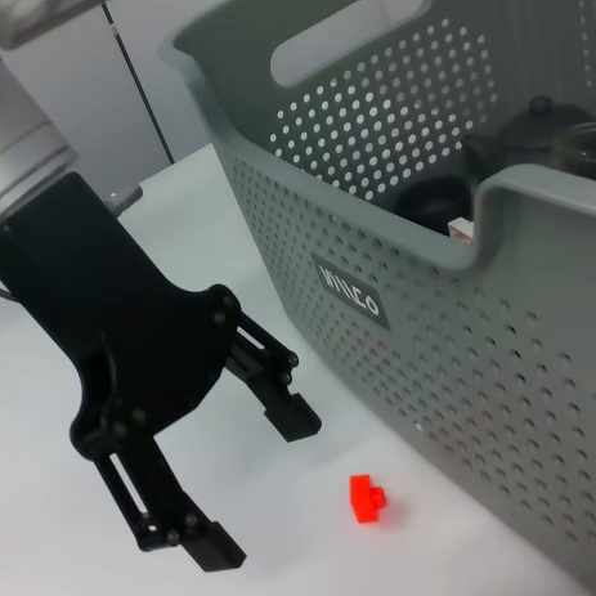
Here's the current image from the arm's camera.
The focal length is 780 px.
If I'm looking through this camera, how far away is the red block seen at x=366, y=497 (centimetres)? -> 36.1
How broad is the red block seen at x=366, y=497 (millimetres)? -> 16
